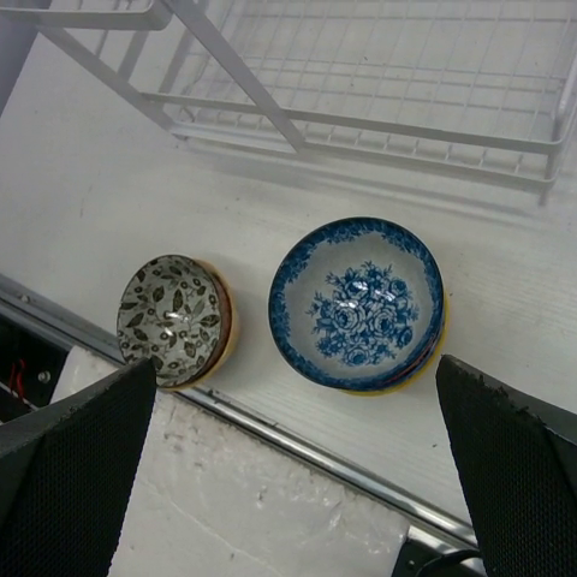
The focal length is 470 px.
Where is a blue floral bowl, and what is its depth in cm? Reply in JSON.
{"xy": [356, 293], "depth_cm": 34.8}
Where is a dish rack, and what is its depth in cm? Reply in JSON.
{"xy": [465, 89], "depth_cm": 41.6}
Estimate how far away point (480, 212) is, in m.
0.387
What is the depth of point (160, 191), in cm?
53.9
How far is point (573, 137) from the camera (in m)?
0.370
